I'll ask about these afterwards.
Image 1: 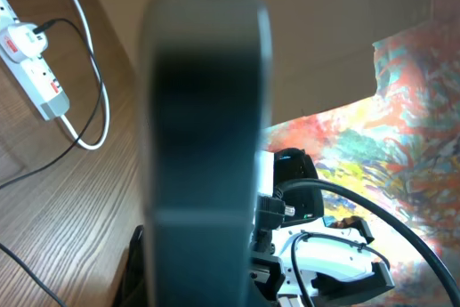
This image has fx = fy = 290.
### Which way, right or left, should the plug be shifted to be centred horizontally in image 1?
right

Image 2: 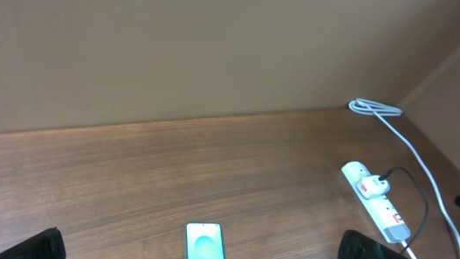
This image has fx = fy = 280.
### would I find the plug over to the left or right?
right

